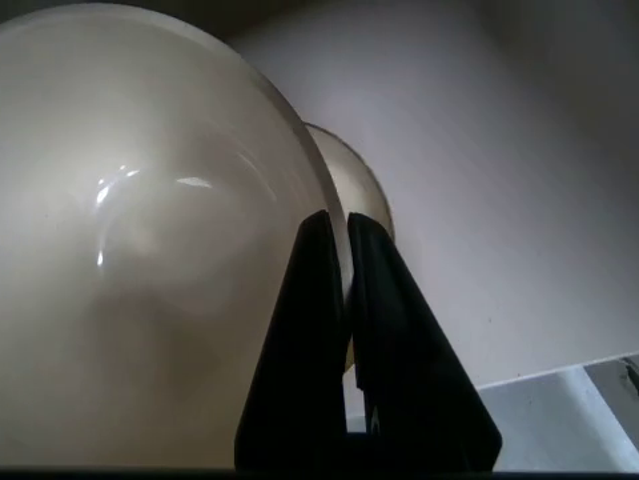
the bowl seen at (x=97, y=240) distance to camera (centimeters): 17.4
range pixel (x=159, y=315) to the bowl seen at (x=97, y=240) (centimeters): 3.9
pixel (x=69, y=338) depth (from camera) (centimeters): 16.6
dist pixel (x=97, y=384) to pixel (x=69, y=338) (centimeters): 2.1
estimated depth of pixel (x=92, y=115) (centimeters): 15.4
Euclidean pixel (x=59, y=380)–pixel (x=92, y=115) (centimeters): 9.8
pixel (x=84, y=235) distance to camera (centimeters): 17.3
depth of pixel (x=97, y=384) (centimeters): 16.3
